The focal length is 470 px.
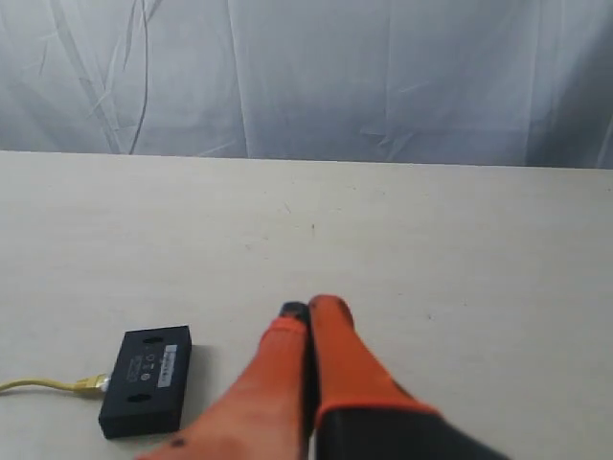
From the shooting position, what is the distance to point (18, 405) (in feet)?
1.221

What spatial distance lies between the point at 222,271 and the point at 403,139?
44.2 centimetres

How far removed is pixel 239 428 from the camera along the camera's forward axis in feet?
0.216

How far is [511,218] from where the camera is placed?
1.874 ft

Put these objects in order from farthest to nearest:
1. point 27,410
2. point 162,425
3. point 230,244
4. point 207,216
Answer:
point 207,216, point 230,244, point 27,410, point 162,425

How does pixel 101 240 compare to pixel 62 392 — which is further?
pixel 101 240

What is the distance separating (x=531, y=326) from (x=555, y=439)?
0.110 m

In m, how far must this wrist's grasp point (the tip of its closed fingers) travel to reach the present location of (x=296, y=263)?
0.395

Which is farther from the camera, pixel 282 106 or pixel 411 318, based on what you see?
pixel 282 106

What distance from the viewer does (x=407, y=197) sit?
0.622 meters

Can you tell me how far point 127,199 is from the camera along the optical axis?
648mm

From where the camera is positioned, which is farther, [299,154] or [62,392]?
[299,154]

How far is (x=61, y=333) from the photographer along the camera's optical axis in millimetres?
439

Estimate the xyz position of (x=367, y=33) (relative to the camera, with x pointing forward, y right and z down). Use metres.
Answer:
(0.735, 0.095, -0.275)

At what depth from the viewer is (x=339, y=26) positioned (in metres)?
0.738

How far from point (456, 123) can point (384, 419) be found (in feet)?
2.520

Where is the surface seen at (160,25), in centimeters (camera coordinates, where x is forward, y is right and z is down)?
(79.3, -24.2, -30.8)

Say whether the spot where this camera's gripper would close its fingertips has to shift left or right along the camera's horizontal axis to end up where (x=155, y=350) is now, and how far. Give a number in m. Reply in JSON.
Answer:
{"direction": "left", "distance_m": 0.123}

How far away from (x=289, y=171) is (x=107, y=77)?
1.357 feet

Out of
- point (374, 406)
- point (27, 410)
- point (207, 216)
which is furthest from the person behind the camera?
point (207, 216)

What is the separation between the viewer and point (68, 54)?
2.799 feet

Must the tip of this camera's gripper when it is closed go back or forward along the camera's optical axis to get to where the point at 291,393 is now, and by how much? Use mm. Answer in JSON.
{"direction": "back", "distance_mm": 44}

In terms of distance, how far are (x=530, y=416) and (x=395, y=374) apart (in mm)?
100

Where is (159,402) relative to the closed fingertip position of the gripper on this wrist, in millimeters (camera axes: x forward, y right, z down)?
(222, -107, 104)

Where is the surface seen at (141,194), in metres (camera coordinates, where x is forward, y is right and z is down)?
(0.662, -0.230, -0.023)

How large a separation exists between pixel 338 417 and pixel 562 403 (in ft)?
1.187

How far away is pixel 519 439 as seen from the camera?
13.16 inches
